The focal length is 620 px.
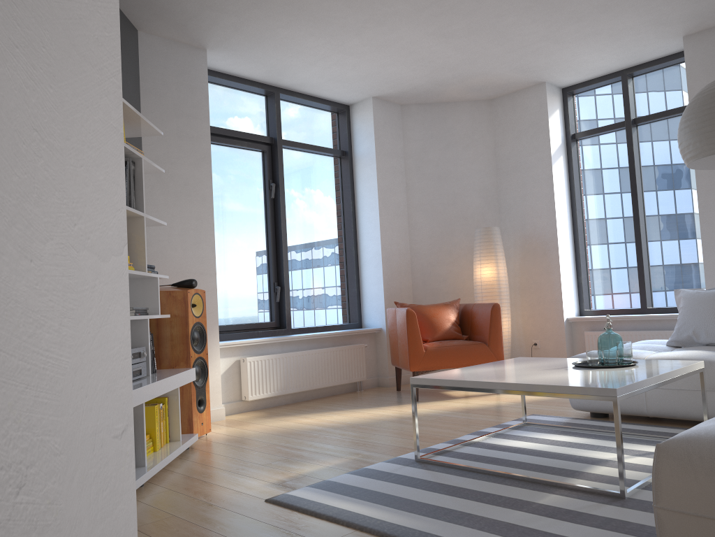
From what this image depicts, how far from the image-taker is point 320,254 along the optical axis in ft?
21.0

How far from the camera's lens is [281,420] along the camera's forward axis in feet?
15.5

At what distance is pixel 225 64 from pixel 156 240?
1782mm

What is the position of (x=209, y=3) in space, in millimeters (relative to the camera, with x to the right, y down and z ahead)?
(-1031, -1851, 4325)

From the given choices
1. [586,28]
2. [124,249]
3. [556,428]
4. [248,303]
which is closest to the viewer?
[124,249]

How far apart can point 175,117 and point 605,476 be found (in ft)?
12.8

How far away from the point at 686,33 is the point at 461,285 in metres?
3.08

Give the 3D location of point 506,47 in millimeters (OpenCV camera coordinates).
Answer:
(1299, -1919, 5394)

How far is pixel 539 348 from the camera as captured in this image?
6345 mm

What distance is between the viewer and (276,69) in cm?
558

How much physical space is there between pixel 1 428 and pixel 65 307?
0.24ft

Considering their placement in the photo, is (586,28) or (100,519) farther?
(586,28)

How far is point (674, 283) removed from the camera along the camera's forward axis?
586cm

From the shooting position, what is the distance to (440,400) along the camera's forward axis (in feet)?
17.2

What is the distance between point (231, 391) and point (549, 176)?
3.74 metres

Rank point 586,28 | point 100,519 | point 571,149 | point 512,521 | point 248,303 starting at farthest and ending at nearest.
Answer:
point 571,149 > point 248,303 > point 586,28 > point 512,521 > point 100,519

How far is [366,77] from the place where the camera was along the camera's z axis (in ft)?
19.4

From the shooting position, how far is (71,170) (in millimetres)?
327

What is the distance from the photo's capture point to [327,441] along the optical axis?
3882 mm

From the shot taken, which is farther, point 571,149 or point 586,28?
point 571,149

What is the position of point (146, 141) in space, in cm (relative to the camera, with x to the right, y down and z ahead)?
(-158, -95, 465)

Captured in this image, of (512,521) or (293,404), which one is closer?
(512,521)

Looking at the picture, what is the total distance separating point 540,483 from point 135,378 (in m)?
2.14
